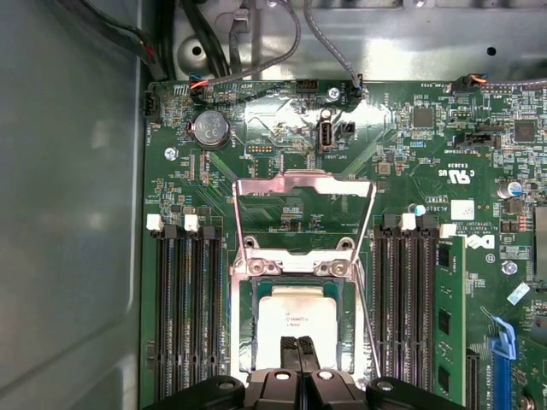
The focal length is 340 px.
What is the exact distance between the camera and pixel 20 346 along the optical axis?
4.32 inches

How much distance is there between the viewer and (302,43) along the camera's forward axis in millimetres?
212

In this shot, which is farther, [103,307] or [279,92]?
[279,92]

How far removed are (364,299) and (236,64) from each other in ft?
0.535

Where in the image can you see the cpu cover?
[303,181]

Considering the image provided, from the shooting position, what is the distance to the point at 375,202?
0.194m

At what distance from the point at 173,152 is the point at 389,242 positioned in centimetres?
13.3

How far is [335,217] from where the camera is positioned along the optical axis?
0.194 m

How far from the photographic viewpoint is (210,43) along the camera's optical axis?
21.1 centimetres

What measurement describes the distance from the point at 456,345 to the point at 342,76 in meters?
0.163

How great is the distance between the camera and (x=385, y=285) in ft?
0.622

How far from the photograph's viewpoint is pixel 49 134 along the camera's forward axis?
4.84 inches

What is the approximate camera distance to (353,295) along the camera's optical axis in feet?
0.625

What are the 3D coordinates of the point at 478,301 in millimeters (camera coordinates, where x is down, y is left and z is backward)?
(52, -117, -191)

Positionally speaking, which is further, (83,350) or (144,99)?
(144,99)

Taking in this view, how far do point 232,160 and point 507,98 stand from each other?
163 mm

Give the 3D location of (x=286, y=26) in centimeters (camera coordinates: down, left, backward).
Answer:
(-11.6, -0.9, -21.3)

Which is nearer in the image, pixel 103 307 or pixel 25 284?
pixel 25 284
